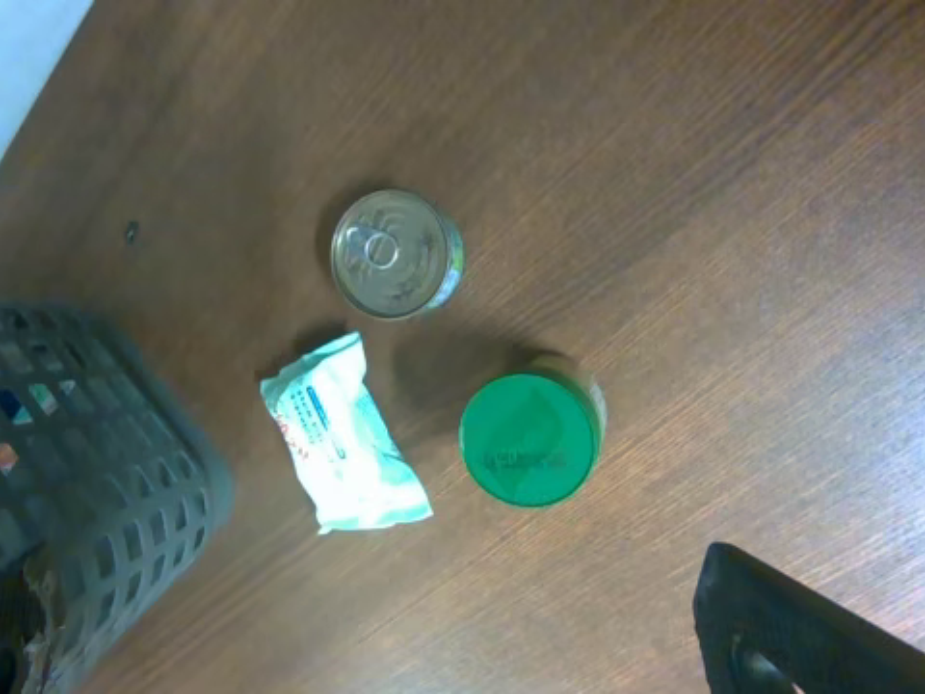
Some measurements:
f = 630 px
With respect to the gripper tips, the lateral displacement of the green-lidded jar at (532, 427) is 69 mm right.
The along-axis distance from the fingertips to the pale green packet at (357, 475) works out to 244 mm.
Compared with the jaws, the pale green packet at (357, 475) is off to the left.
Along where the gripper points, the separation between its tips and the green-lidded jar at (532, 427) is 183 mm.
